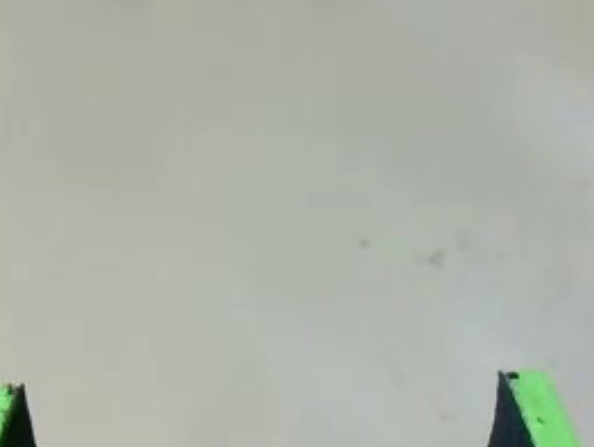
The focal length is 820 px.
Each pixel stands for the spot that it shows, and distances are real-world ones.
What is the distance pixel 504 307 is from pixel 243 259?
96mm

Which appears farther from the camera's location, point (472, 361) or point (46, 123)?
point (46, 123)

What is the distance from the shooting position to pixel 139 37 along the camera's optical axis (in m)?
0.352

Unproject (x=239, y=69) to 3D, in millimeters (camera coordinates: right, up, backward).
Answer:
(-23, 63, -332)

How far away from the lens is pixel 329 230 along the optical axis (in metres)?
0.297

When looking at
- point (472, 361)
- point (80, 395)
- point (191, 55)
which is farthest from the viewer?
point (191, 55)

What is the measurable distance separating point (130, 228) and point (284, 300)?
0.236ft

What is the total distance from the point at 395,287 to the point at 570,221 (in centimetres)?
6.4

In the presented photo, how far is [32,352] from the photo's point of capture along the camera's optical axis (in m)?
0.314

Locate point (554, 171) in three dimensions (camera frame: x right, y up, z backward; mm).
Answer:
(90, 18, -281)

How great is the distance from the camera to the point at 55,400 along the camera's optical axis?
1.000 ft

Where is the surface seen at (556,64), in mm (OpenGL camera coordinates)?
(97, 58, -293)

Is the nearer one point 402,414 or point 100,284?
point 402,414

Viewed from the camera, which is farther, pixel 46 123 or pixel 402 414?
pixel 46 123

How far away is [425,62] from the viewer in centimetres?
30.8

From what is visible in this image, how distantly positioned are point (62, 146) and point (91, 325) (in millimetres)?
83

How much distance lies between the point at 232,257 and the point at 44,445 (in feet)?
0.339

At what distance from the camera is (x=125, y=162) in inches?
13.06

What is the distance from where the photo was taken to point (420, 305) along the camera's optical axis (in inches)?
10.96

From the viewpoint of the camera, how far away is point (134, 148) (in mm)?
332

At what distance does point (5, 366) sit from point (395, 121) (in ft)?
0.595

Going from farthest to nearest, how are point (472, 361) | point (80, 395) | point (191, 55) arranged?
point (191, 55) > point (80, 395) > point (472, 361)

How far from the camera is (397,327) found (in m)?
0.278
